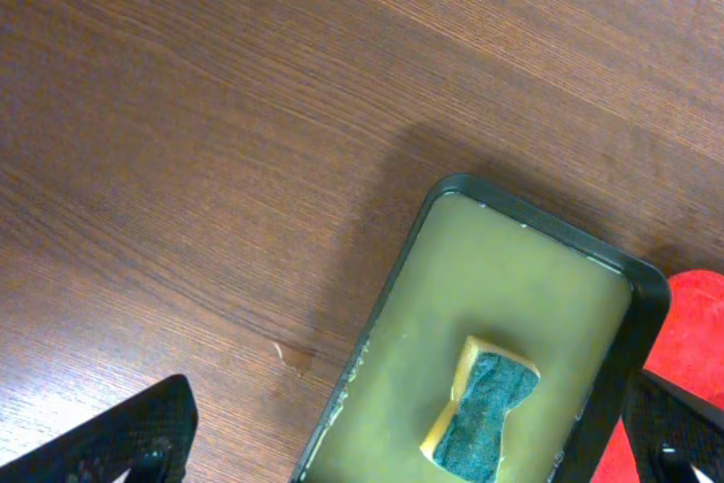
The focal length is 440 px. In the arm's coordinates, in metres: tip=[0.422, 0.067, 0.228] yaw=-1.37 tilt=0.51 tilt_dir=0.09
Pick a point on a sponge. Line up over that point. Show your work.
Sponge: at (496, 377)
Where the gripper would land: (392, 302)
Gap right in the picture: about 0.074 m
Gap up in the picture: about -0.050 m
Picture right, in the arm's axes = (cos(yaw), sin(yaw)) = (cos(-1.37), sin(-1.37)) = (0.199, -0.980)
Picture up, in the arm's axes = (-sin(yaw), cos(yaw)) = (0.980, 0.199)
Move = gap right * picture right + gap up * picture up = 0.074 * (0.199, -0.980) + (-0.050) * (0.980, 0.199) = (-0.034, -0.082) m
Target = tip + move = (0.422, 0.067) + (-0.034, -0.082) = (0.388, -0.015) m
Distance to move = sqrt((-0.034)^2 + (-0.082)^2) = 0.089 m
Lined up already (within 0.02 m)? 0.089 >= 0.02, so no
